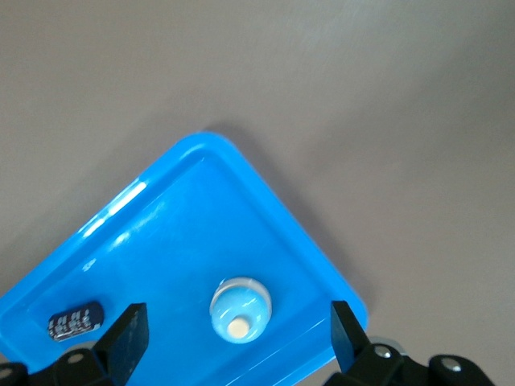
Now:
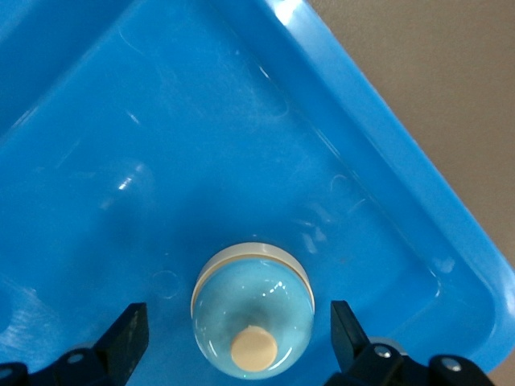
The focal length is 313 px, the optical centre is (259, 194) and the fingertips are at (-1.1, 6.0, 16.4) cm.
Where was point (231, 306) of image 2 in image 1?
[230, 308]
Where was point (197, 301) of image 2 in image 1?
[214, 305]
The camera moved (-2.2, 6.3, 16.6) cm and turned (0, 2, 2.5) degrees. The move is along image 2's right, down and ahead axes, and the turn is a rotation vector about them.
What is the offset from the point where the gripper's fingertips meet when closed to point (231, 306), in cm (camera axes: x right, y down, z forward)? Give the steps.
Match in image 1: (230, 308)
Lens distortion: small
Corrected for the turn = (230, 308) rotated by (0, -2, -2.5) degrees = (224, 310)
Disparity in x = 224 - 231 = -7 px, too small to triangulate
Depth by eye ~ 13.8 cm
Right of the camera = (x - centre x) * depth / focal length = (231 - 259) * 13.8 / 313 = -1.2 cm
Down from the camera = (y - centre y) * depth / focal length = (306 - 194) * 13.8 / 313 = 4.9 cm
Offset = (right, down, depth) - fingertips = (-1.2, 4.9, 13.8) - (-1.1, 6.0, 16.4) = (-0.1, -1.1, -2.6) cm
Would closing now pinch that exact spot? maybe
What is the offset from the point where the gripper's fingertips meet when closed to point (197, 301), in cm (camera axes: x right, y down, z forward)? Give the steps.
Match in image 1: (214, 305)
Lens distortion: small
Corrected for the turn = (214, 305) rotated by (0, -2, -2.5) degrees = (208, 308)
Disparity in x = 208 - 197 = 11 px
Pixels from centre = 208 - 259 = -51 px
Depth = (focal length * move right - pixels from centre * move ahead) / disparity = (313 * (-2.2) - (-51) * 16.6) / 11 = (-688.6 - (-846.6)) / 11 = 158 / 11 = 14.4 cm
Right of the camera = (x - centre x) * depth / focal length = (197 - 259) * 14.4 / 313 = -2.9 cm
Down from the camera = (y - centre y) * depth / focal length = (301 - 194) * 14.4 / 313 = 4.9 cm
Offset = (right, down, depth) - fingertips = (-2.9, 4.9, 14.4) - (-1.1, 6.0, 16.4) = (-1.8, -1.1, -2.0) cm
Would closing now pinch that exact spot? maybe
